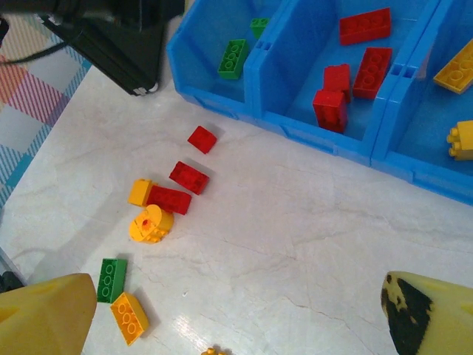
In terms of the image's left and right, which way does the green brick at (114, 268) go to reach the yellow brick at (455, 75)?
Right.
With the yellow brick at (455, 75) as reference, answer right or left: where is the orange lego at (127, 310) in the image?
Left.
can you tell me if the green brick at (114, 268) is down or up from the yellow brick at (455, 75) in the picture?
Down.
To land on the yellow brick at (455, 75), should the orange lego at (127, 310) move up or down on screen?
Up.
